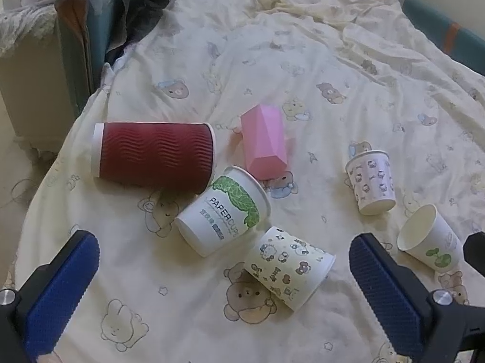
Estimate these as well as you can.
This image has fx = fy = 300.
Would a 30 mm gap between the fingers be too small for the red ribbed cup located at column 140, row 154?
Yes

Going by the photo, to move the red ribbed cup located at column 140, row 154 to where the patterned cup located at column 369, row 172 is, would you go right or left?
Right

